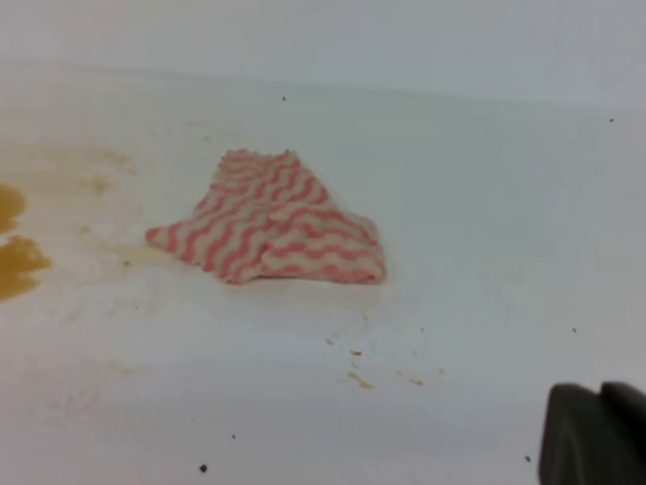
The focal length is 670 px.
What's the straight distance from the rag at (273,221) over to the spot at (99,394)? My estimate is 14.7 cm.
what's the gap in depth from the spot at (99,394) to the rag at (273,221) About 9.0 cm.
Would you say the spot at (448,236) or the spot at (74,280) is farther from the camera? The spot at (448,236) sits farther back.
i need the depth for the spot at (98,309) 36.9 cm from the camera.
